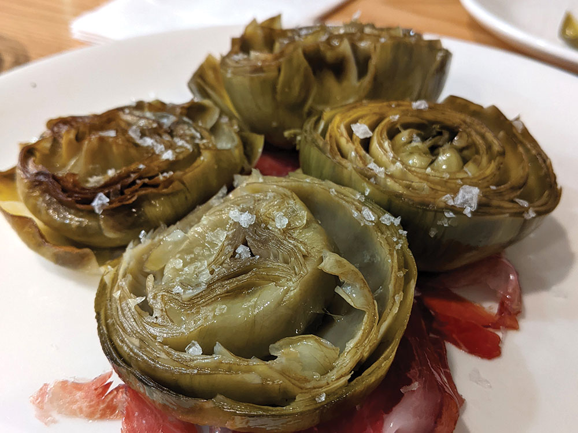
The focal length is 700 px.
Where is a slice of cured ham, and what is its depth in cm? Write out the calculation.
Location: (469, 313)
Opposite edges: (433, 318), (519, 287)
Size in the image = sqrt((519 - 433)**2 + (318 - 287)**2) = 91 px
Real size ~ 2.2 cm
Distance from the camera = focal length * real size / size in the image = 700 * 2.2 / 91 = 16.9 cm
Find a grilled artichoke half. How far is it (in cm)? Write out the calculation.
Location: (437, 172)
Opposite edges: (303, 131), (551, 209)
Size in the image = sqrt((551 - 303)**2 + (209 - 131)**2) = 260 px
Real size ~ 6.3 cm
Distance from the camera = focal length * real size / size in the image = 700 * 6.3 / 260 = 17.0 cm
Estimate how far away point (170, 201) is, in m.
0.174
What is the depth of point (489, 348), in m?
0.163
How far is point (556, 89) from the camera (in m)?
0.227
